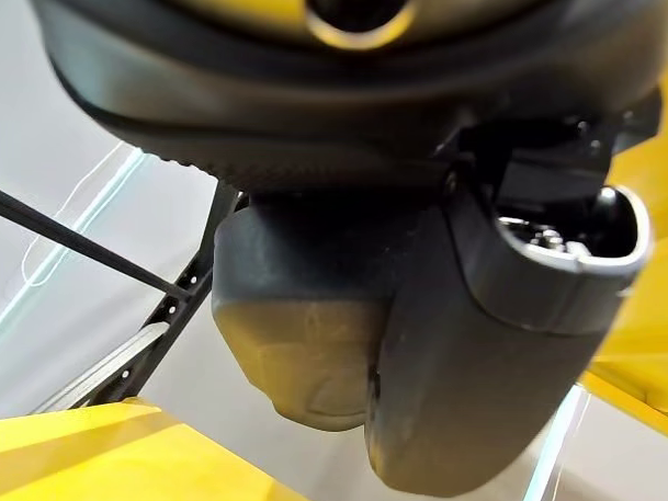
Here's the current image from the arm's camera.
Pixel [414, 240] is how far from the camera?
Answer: 0.075 m
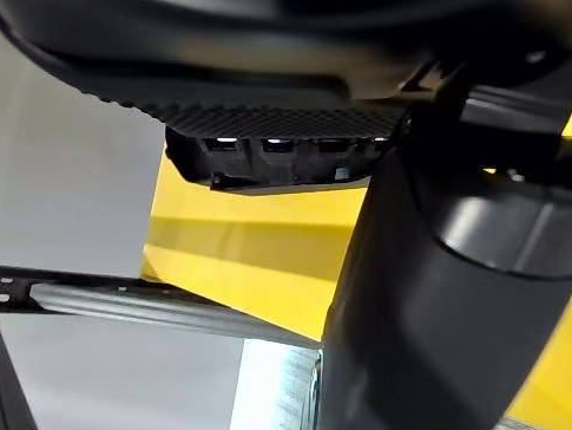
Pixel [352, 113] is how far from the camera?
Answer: 0.074 m
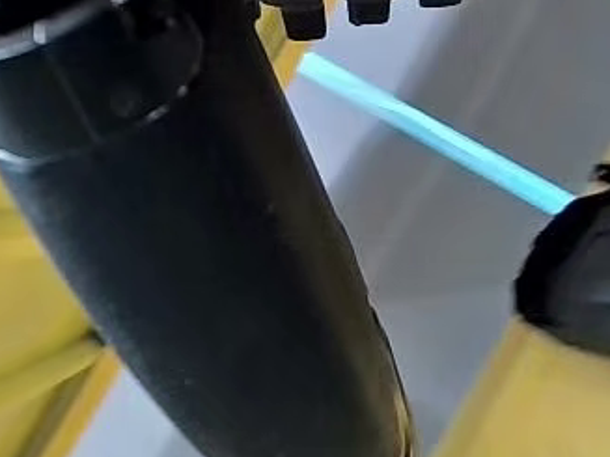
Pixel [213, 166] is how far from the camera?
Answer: 0.060 m
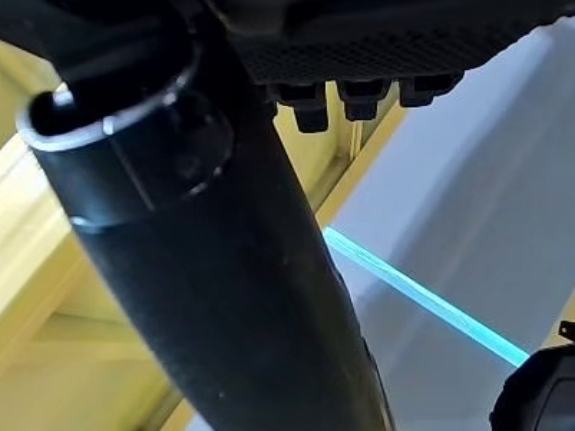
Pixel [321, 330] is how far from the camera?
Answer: 0.063 m
